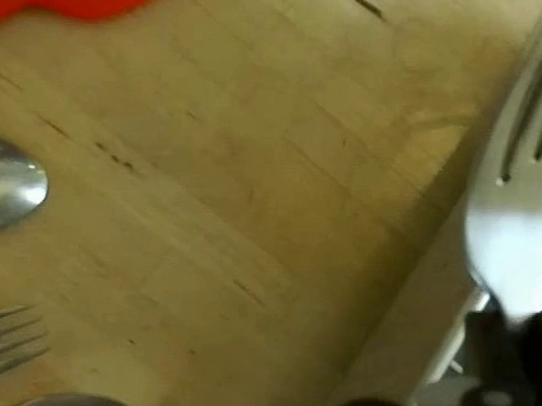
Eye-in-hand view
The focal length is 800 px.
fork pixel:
526,234
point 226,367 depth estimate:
34 cm
